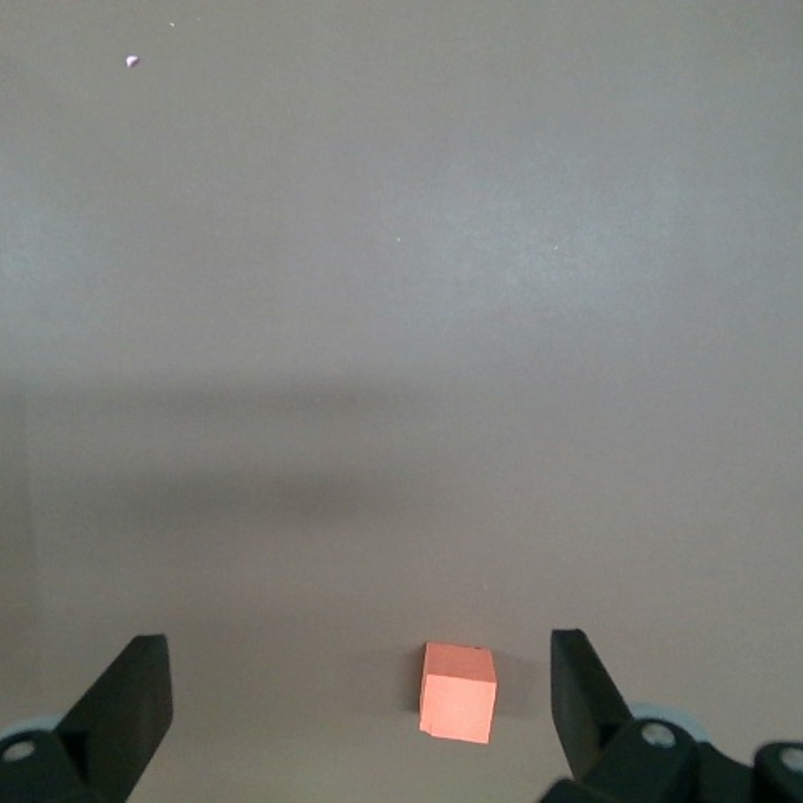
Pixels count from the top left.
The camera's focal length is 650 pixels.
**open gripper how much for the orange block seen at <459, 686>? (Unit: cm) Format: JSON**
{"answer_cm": 6.3}

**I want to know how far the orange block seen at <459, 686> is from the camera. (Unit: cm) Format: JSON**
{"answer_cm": 56.4}

